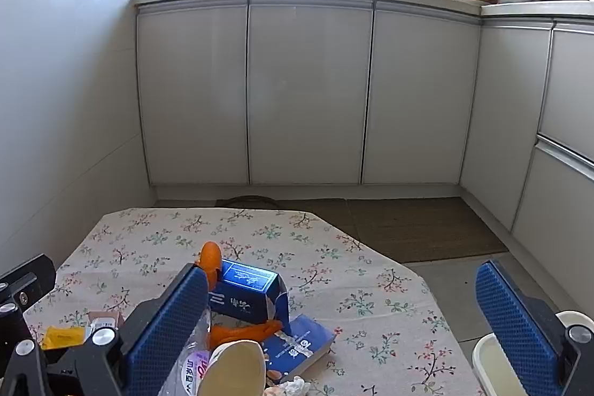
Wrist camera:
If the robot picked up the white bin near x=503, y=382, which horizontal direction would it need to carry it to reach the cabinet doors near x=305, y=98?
left

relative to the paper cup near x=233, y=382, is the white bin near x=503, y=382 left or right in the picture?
right

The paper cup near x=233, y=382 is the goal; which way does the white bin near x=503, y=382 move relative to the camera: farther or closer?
closer

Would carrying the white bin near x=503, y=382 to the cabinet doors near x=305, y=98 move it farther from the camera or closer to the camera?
farther

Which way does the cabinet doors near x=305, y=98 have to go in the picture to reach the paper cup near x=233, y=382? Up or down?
down

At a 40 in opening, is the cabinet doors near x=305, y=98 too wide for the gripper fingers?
Nope.

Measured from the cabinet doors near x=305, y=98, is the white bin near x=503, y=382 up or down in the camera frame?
down

